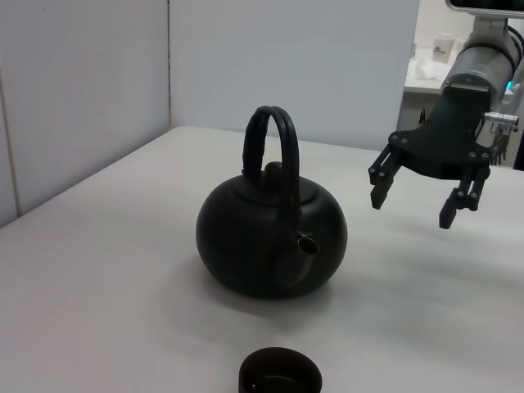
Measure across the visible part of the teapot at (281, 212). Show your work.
True size ≈ 12.2 cm
Edge pixels: (225, 181), (345, 248)
Apparent size = √((345 − 225)² + (248 − 181)²) = 137 px
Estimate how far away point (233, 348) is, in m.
0.37
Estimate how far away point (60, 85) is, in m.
0.58
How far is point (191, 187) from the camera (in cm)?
65.2
